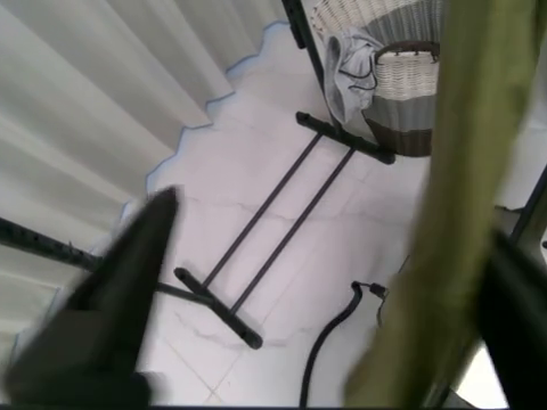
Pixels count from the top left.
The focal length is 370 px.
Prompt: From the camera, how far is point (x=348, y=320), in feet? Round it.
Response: 3

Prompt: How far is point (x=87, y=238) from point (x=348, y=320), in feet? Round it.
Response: 3

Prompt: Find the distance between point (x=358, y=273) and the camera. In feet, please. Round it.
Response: 4

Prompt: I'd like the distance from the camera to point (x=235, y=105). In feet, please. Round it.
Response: 5

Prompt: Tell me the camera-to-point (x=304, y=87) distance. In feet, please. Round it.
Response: 5

